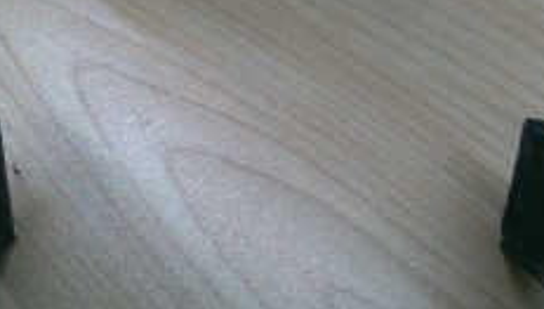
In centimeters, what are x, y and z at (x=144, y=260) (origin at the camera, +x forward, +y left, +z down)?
(9.3, 2.3, 1.9)

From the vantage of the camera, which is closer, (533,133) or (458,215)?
(533,133)

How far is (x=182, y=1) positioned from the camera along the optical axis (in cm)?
11.5

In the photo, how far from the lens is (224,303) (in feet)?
0.302

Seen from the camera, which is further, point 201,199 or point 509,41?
point 509,41

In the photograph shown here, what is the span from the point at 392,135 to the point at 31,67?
0.077m

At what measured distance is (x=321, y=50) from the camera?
4.46 inches

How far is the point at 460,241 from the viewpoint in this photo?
0.331ft

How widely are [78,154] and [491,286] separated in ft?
0.263

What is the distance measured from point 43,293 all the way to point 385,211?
0.210 feet

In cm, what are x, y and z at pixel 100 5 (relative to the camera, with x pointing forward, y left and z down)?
(11.2, 4.0, -3.4)

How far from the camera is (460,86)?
0.372ft

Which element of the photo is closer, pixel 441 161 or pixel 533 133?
pixel 533 133

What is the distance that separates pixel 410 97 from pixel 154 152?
55mm

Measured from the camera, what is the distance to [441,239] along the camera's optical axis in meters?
0.101

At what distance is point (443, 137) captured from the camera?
4.27 inches

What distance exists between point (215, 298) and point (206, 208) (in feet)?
0.053

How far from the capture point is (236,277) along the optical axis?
3.69 inches

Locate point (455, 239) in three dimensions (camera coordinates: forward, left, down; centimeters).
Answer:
(10.1, -3.3, 1.5)

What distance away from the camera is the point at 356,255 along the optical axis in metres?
0.098

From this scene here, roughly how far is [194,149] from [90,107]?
24 mm
